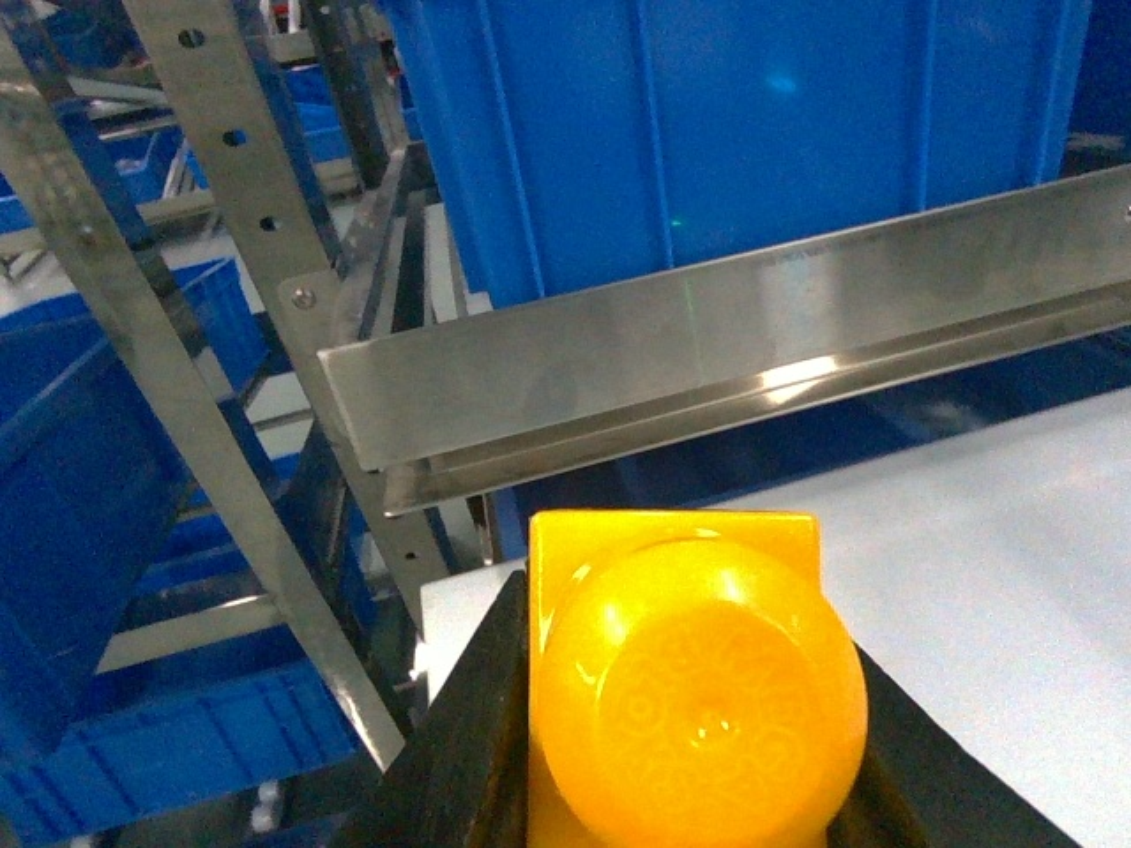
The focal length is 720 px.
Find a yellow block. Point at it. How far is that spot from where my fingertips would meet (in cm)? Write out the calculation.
Where the fingertips would meet: at (637, 606), depth ≈ 10.0 cm
Yellow block: at (700, 698), depth ≈ 6.2 cm
Forward = object depth - fingertip depth = 6.2 - 10.0 = -3.8 cm
Right of the fingertips ≈ 0.2 cm
Down from the fingertips ≈ -0.1 cm
Total distance = √(forward² + right² + down²) = √((-3.8)² + 0.2² + (-0.1)²) = 3.8 cm
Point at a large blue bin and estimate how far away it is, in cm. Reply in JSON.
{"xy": [614, 140], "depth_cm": 32.0}
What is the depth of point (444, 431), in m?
0.37
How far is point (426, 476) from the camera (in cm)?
41.0
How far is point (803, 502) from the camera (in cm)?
46.3
